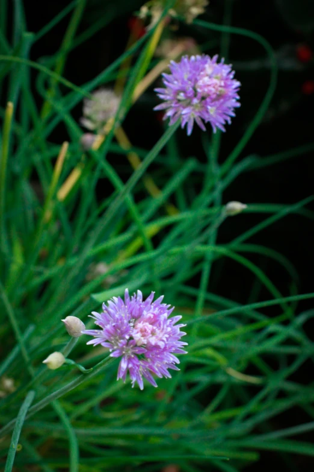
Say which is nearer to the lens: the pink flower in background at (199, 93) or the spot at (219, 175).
The pink flower in background at (199, 93), I think.
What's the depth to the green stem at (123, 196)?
Its depth is about 0.308 m.
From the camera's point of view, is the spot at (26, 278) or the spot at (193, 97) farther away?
The spot at (26, 278) is farther.
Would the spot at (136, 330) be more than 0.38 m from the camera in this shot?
No.
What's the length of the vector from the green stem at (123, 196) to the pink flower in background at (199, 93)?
Roughly 0.060 m in a straight line.
